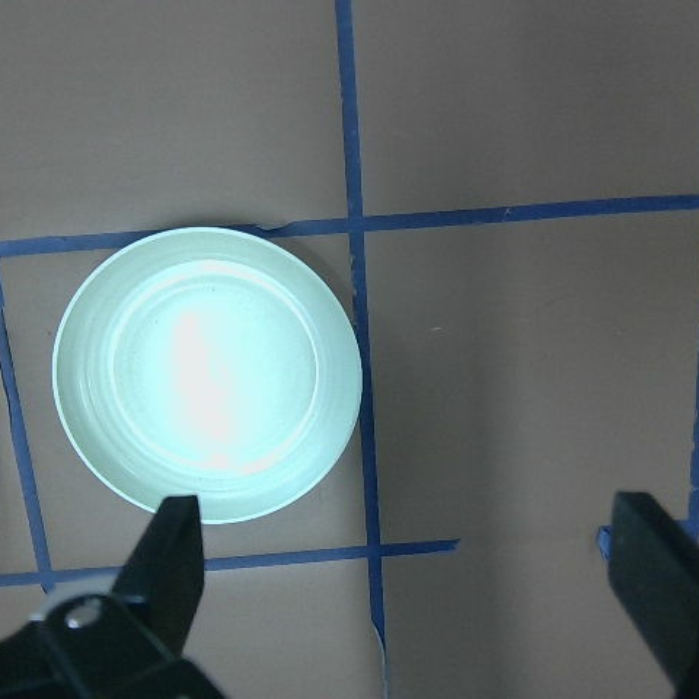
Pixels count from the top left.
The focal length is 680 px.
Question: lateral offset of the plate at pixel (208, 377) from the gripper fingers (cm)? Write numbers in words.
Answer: twelve centimetres left

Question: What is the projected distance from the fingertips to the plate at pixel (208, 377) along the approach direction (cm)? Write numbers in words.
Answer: twenty-nine centimetres

